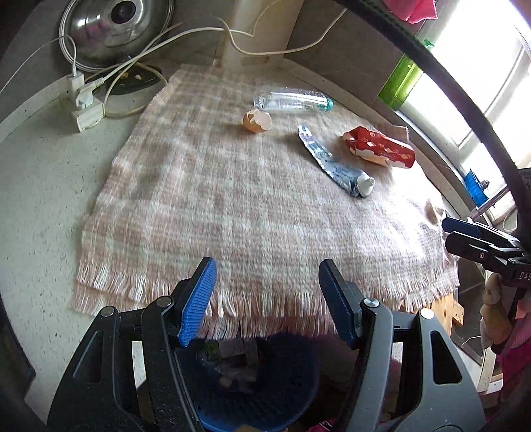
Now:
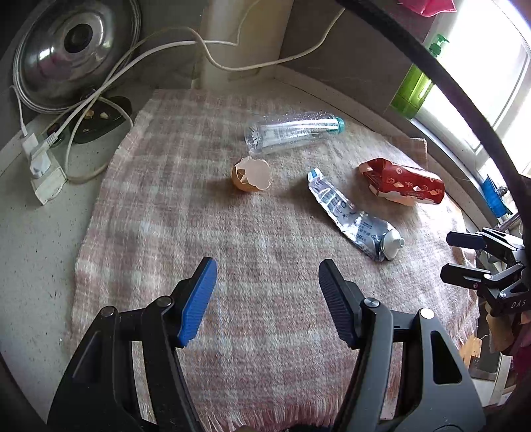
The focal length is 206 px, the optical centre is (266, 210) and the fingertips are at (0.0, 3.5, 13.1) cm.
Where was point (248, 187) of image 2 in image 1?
[254, 126]
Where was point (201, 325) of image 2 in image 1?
[211, 205]
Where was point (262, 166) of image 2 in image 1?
[266, 116]
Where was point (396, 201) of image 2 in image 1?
[371, 160]
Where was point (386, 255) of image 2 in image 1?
[360, 192]
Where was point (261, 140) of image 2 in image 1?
[265, 105]
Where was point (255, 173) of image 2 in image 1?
[260, 118]
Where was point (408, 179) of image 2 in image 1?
[380, 141]
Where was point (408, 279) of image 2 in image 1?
[379, 213]
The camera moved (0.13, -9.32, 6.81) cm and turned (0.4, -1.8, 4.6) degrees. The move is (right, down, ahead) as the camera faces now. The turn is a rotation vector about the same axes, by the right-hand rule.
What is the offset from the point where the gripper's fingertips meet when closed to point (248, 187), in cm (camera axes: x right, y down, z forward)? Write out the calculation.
Same point in image 1: (254, 126)
Lens distortion: too large to triangulate
Depth ≈ 21.3 cm
Right of the camera = (x - centre x) · depth / focal length = (248 - 266) · 21.3 / 206 = -1.9 cm
Down from the camera = (y - centre y) · depth / focal length = (187 - 210) · 21.3 / 206 = -2.4 cm
Offset = (right, down, depth) - fingertips = (-1.9, -2.4, 21.3) - (0.0, 3.5, 13.1) = (-1.9, -5.9, 8.2) cm
Between the fingers? no
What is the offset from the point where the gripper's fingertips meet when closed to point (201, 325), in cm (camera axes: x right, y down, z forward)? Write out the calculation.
Same point in image 1: (211, 205)
Lens distortion: too large to triangulate
Depth ≈ 14.2 cm
Right of the camera ≈ -5.2 cm
Down from the camera ≈ 9.4 cm
Offset = (right, down, depth) - fingertips = (-5.2, 9.4, 14.2) - (0.0, 3.5, 13.1) = (-5.2, 5.9, 1.1) cm
Between the fingers? no
